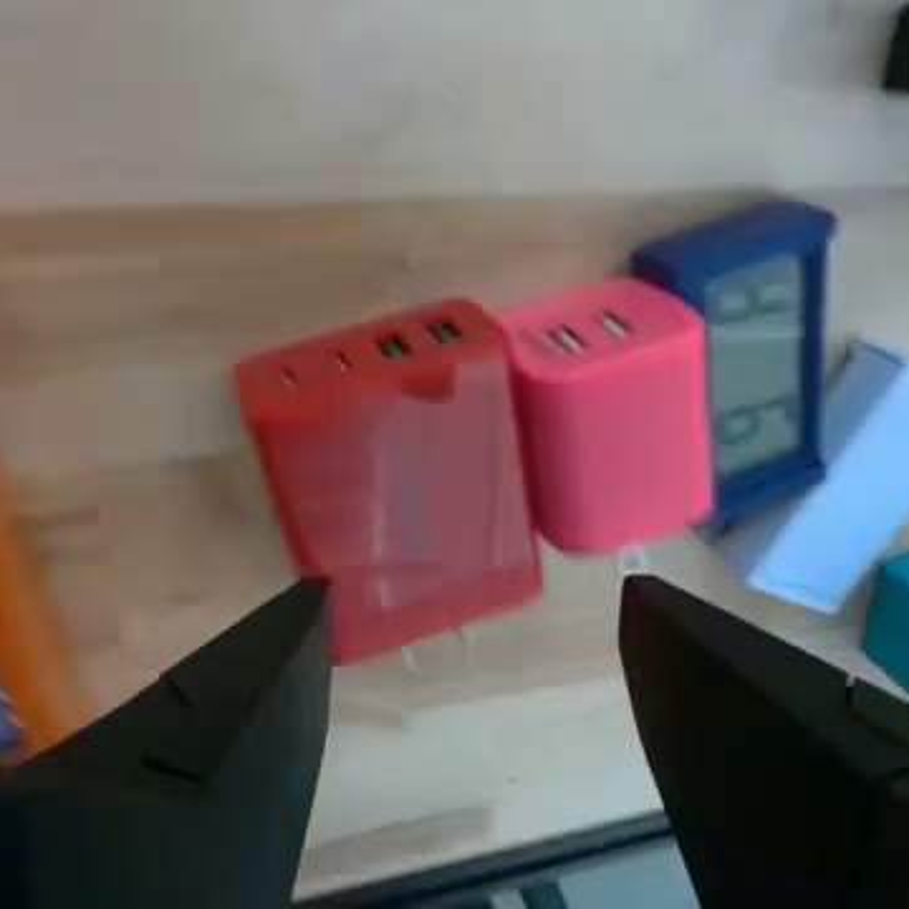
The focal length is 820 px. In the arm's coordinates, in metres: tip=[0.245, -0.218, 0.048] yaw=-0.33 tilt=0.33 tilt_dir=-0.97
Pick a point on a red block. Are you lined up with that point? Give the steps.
Red block: pixel (390, 481)
Where the gripper would land: (417, 477)
Error right in the image ~ -0.004 m
Error up in the image ~ 0.001 m
Image right, in the arm's axes = (cos(yaw), sin(yaw)) = (cos(-0.33), sin(-0.33)) = (0.946, -0.324)
Image up, in the arm's axes = (-sin(yaw), cos(yaw)) = (0.324, 0.946)
Move = error right * image right + error up * image up = -0.004 * (0.946, -0.324) + 0.001 * (0.324, 0.946) = (-0.003, 0.002) m
New position = tip + move = (0.245, -0.218) + (-0.003, 0.002) = (0.242, -0.216) m
Distance to move = sqrt((-0.003)**2 + 0.002**2) = 0.004 m
Lined up (within 0.02 m)? 0.004 < 0.02, so yes
